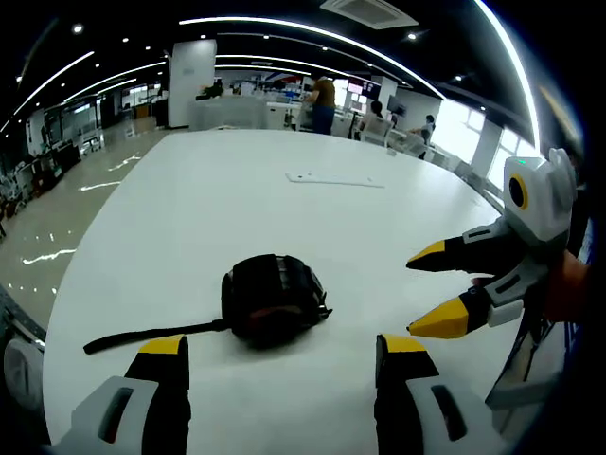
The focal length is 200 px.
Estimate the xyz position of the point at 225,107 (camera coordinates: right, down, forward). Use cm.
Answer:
(-33.6, -69.4, 83.7)

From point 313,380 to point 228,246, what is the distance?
0.661ft

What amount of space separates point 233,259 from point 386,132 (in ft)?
11.672

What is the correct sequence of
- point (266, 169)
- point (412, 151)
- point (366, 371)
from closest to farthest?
1. point (366, 371)
2. point (266, 169)
3. point (412, 151)

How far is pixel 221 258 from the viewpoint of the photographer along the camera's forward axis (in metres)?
0.255

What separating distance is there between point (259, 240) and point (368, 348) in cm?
20.6

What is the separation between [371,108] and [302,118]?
1.259 m

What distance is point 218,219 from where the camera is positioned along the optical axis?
0.313m

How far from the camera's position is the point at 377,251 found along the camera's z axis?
31.4 centimetres

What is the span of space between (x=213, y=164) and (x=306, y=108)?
311.6 cm

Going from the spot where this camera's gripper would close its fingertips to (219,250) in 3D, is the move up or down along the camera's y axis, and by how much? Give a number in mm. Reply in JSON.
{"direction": "up", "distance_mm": 45}

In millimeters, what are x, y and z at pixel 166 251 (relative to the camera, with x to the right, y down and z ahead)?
(-176, 15, 245)

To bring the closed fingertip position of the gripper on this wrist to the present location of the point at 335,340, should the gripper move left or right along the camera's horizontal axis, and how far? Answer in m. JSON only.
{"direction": "right", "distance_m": 0.045}

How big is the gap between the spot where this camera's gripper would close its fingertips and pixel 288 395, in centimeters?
8.9

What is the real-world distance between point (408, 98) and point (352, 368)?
779.6 cm

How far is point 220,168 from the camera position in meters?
0.462

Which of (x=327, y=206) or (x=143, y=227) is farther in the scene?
(x=327, y=206)

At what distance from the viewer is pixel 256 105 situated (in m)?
0.904

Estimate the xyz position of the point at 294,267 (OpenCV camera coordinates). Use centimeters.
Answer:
(0.4, 2.1, 15.9)

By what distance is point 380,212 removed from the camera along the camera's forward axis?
41.6cm

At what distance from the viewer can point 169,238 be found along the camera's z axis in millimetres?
264

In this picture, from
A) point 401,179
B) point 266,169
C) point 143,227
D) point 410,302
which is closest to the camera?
point 410,302

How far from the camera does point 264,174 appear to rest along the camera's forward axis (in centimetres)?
46.0

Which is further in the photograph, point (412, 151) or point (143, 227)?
point (412, 151)

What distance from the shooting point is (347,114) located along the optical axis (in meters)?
3.061

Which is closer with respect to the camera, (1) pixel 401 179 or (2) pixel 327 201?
(2) pixel 327 201

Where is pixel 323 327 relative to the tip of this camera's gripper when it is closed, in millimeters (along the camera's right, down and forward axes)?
(33, 37, 89)
